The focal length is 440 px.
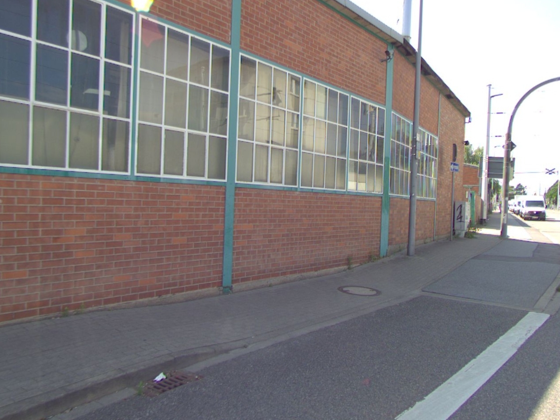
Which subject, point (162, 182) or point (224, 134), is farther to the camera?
point (224, 134)

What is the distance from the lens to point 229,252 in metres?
6.75

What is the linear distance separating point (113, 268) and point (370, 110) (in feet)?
22.5

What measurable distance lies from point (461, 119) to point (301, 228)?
12551mm

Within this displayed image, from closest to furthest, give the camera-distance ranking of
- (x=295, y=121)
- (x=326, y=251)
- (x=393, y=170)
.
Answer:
1. (x=295, y=121)
2. (x=326, y=251)
3. (x=393, y=170)

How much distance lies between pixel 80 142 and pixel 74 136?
10cm

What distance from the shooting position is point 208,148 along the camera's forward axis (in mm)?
6365

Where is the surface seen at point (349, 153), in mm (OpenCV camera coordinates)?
(1514, -1203, 9773)

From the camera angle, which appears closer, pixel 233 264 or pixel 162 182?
pixel 162 182

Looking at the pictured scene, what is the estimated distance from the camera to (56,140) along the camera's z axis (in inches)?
202

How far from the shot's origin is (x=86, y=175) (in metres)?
4.97

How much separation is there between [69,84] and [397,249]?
8810 mm

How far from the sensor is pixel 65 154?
5213 millimetres

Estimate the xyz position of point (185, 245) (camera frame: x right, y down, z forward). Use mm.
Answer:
(-1333, 485, 6137)

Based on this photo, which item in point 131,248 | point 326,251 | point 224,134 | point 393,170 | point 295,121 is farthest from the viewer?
point 393,170

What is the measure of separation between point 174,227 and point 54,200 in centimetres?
164

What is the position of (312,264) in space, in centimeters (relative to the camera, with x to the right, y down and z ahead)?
(61, 101, 846)

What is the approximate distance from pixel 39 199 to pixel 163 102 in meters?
2.18

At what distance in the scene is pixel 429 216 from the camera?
14.2 meters

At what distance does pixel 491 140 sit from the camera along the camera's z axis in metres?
33.4

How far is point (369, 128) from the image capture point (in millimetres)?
11009

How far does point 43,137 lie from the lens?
5.05 meters

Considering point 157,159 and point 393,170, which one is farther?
point 393,170
